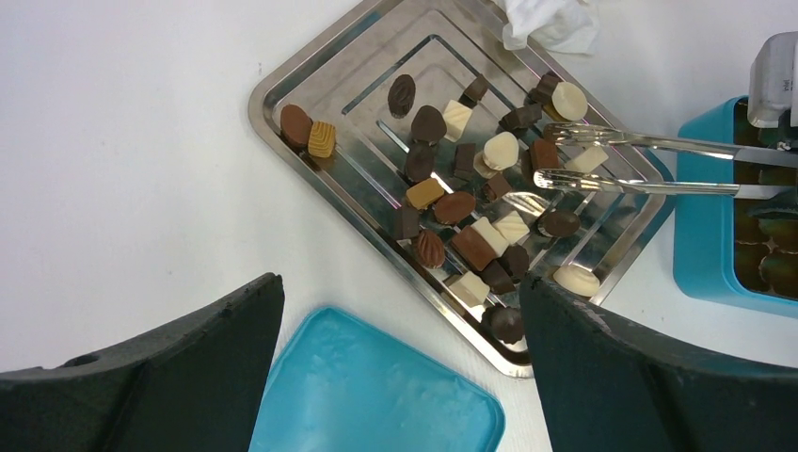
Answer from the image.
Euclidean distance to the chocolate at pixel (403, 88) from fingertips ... 260 millimeters
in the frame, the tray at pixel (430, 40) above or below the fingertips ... above
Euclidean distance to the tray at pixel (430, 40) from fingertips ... 316 millimeters
